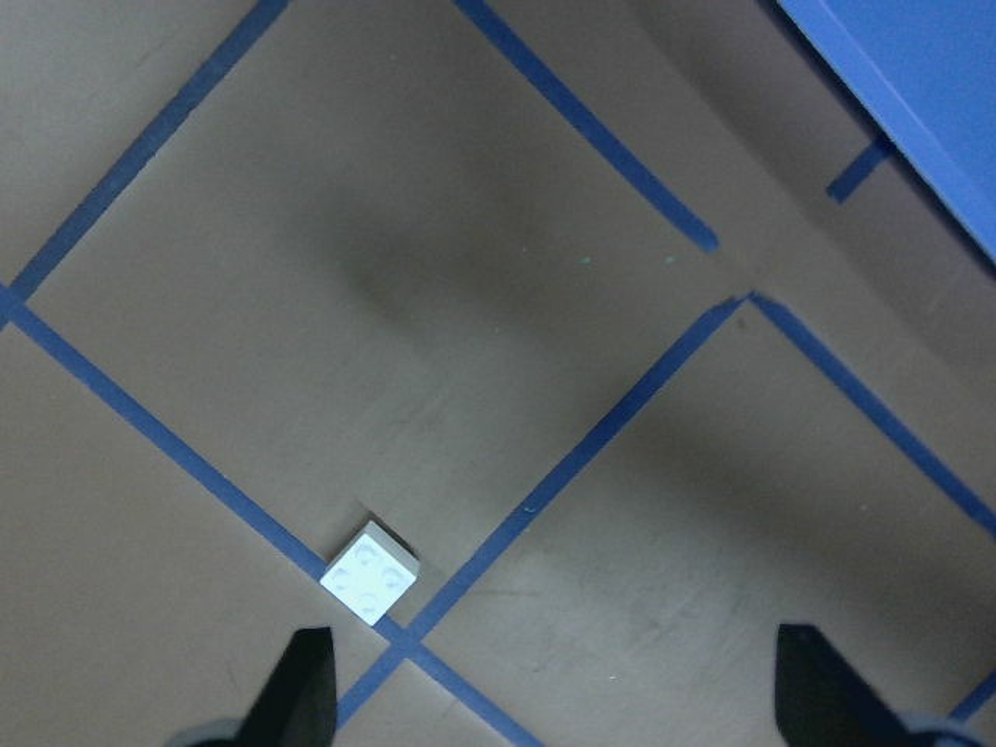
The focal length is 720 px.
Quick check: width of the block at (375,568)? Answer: Around 39 mm
